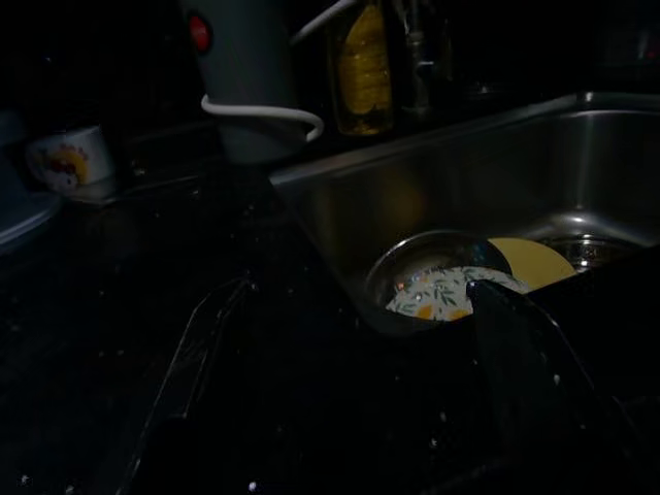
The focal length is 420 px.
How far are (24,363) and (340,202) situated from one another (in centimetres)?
40.0

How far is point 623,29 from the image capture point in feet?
2.25

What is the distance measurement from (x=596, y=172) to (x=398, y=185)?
1.011 ft

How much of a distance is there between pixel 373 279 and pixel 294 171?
176mm

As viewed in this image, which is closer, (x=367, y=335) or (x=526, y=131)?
(x=367, y=335)

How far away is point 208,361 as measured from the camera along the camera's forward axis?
73 mm

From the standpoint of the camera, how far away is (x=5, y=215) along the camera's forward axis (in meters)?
0.46

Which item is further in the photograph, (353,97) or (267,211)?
(353,97)

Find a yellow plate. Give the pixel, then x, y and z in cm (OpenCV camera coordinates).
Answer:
(530, 261), at (23.7, 2.2, 50.4)

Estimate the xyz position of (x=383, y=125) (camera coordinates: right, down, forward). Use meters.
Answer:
(0.070, -0.169, 0.602)

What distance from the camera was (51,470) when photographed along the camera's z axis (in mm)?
166

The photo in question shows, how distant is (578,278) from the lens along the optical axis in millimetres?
207

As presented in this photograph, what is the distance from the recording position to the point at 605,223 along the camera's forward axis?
63.7 centimetres

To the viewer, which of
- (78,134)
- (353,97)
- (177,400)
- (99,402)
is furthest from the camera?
(353,97)

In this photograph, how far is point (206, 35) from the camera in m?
0.47

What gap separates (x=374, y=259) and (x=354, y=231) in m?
0.06

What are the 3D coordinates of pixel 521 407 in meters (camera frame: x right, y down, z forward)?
(0.036, 0.032, 0.081)

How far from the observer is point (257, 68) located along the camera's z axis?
1.622 ft
